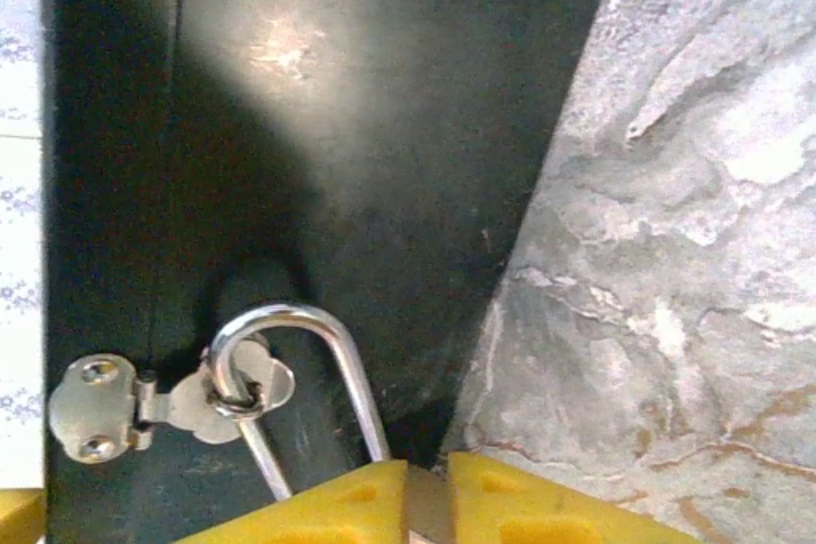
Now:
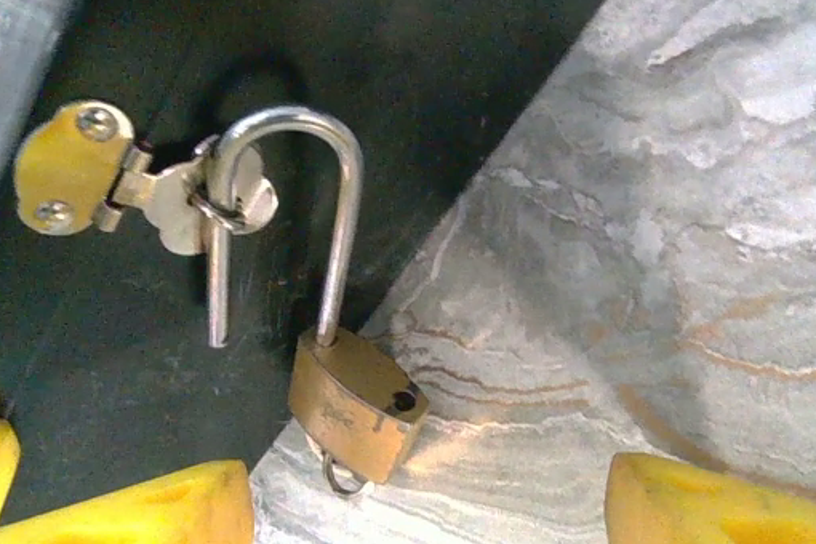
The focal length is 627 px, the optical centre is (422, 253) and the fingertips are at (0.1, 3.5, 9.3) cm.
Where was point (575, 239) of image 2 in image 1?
[602, 337]
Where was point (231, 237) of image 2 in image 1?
[258, 420]
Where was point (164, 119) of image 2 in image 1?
[161, 342]
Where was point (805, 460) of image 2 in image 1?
out of view
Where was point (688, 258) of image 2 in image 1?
[715, 349]
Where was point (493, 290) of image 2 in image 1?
[542, 397]
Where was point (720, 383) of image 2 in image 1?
[781, 492]
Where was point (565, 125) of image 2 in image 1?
[567, 216]
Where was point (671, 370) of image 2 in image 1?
[725, 479]
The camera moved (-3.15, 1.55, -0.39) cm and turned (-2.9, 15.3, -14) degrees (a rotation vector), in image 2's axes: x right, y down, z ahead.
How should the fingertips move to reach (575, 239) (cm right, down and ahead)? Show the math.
Same point in image 1: (602, 337)
Lens distortion: small
Without the rotation = (602, 337) rotated by (2.9, -15.3, 14) degrees = (410, 322)
Parallax in x = 410 - 575 = -165 px
Pixels from centre = 410 - 422 = -12 px
Depth = (focal length × move right - pixels from centre × move ahead) / parallax = (627 × (-3.15) - (-12) × (-0.39)) / (-165) = (-1975.05 - 4.68) / (-165) = -1979.73 / (-165) = 12.0 cm
Right of the camera = (x - centre x) × depth / focal length = (575 - 422) × 12.0 / 627 = 2.9 cm
Down from the camera = (y - centre y) × depth / focal length = (239 - 253) × 12.0 / 627 = -0.3 cm
From the fingertips = (right, down, depth) - fingertips = (2.9, -0.3, 12.0) - (0.1, 3.5, 9.3) = (2.8, -3.8, 2.7) cm
If I closed now, would that point be between the fingertips? no
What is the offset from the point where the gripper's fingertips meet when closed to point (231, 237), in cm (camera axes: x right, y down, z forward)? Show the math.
Same point in image 1: (258, 420)
Lens distortion: small
Without the rotation = (258, 420) rotated by (2.9, -15.3, 14) degrees = (28, 334)
Parallax in x = 28 - 231 = -203 px
Pixels from centre = 28 - 422 = -394 px
Depth = (focal length × move right - pixels from centre × move ahead) / parallax = (627 × (-3.15) - (-394) × (-0.39)) / (-203) = (-1975.05 - 153.66) / (-203) = -2128.71 / (-203) = 10.5 cm
Right of the camera = (x - centre x) × depth / focal length = (231 - 422) × 10.5 / 627 = -3.2 cm
Down from the camera = (y - centre y) × depth / focal length = (237 - 253) × 10.5 / 627 = -0.3 cm
From the fingertips = (right, down, depth) - fingertips = (-3.2, -0.3, 10.5) - (0.1, 3.5, 9.3) = (-3.3, -3.8, 1.2) cm
If I closed now, would that point be between the fingertips? no
